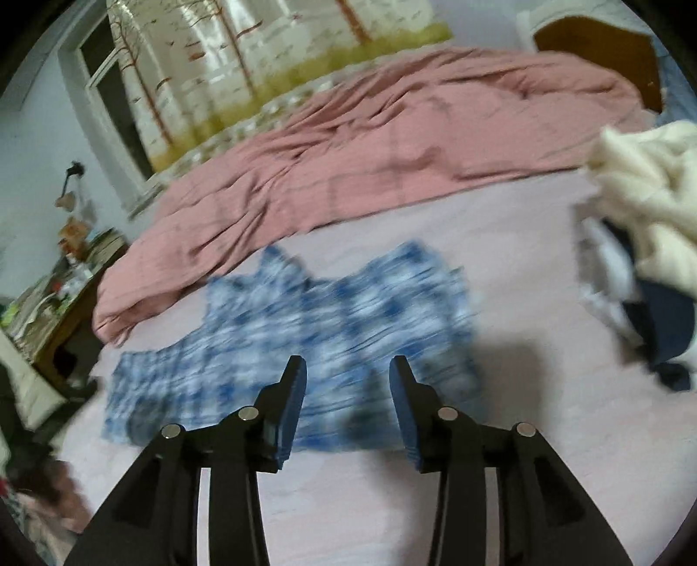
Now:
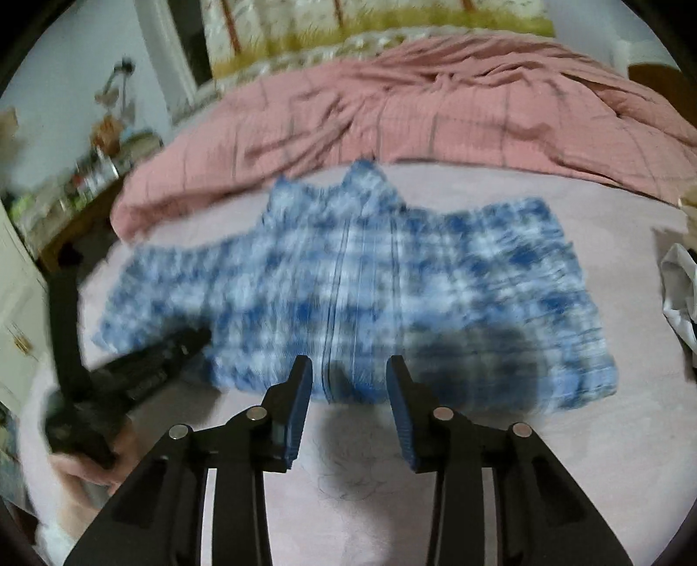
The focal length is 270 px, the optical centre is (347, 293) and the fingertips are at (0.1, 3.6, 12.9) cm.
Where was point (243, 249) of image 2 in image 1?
[193, 344]
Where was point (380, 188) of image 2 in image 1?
[283, 272]
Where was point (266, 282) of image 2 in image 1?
[205, 372]
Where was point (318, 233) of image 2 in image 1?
[237, 327]
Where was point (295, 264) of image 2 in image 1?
[222, 355]
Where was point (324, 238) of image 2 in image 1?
[242, 330]
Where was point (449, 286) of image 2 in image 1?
[330, 353]
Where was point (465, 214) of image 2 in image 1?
[346, 280]
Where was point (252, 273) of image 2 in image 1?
[198, 365]
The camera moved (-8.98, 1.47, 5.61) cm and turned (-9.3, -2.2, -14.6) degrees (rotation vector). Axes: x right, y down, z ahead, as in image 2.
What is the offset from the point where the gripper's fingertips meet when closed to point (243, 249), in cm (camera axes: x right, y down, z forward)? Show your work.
Match in image 1: (193, 344)
Lens distortion: too large to triangulate
Estimated depth: about 26.8 cm
Right of the camera: about -11.0 cm
Down from the camera: about -4.7 cm
From the fingertips = (right, down, depth) - fingertips = (-11.0, -4.7, 26.8) - (0.1, 3.6, 12.9) = (-11.1, -8.3, 13.9) cm
Between the fingers? no
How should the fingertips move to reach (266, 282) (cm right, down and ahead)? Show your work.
Match in image 1: (205, 372)
Lens distortion: too large to triangulate
Estimated depth: about 20.8 cm
Right of the camera: about -6.4 cm
Down from the camera: about -0.9 cm
From the fingertips = (right, down, depth) - fingertips = (-6.4, -0.9, 20.8) - (0.1, 3.6, 12.9) = (-6.5, -4.5, 7.9) cm
Between the fingers? no
